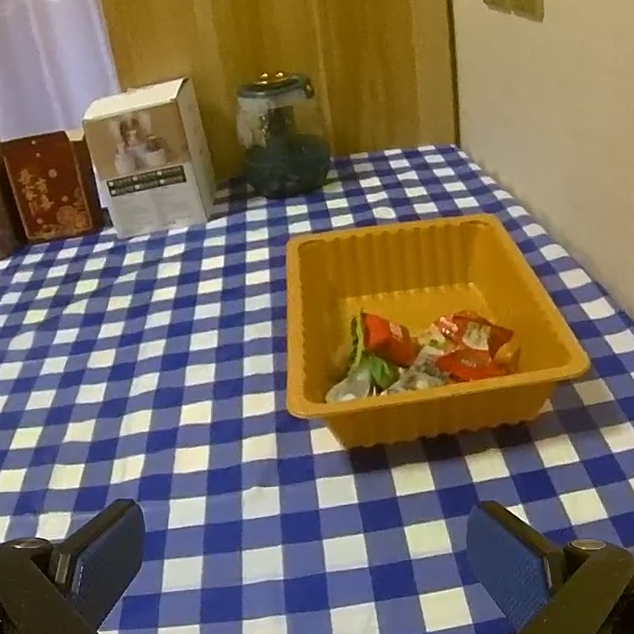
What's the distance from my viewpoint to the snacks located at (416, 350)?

~55.5 cm

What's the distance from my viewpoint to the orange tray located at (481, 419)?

~46.6 cm

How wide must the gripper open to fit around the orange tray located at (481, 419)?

~21.7 cm

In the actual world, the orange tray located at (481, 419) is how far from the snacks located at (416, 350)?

~10.8 cm

